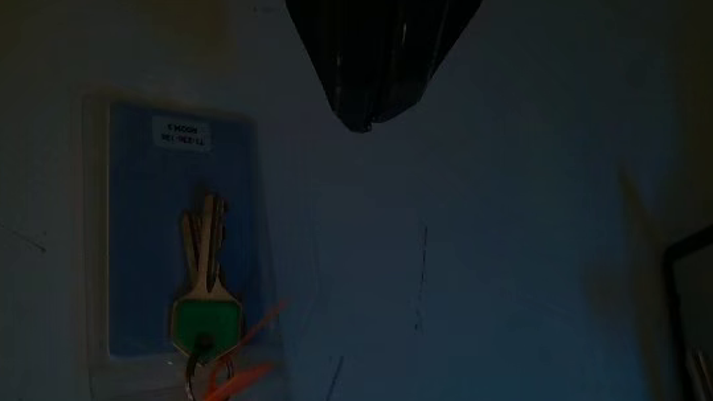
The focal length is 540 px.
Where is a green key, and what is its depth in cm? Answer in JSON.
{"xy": [208, 312], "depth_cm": 16.4}
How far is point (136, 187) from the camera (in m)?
0.172
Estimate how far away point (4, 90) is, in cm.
16.9
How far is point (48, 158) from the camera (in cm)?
16.7
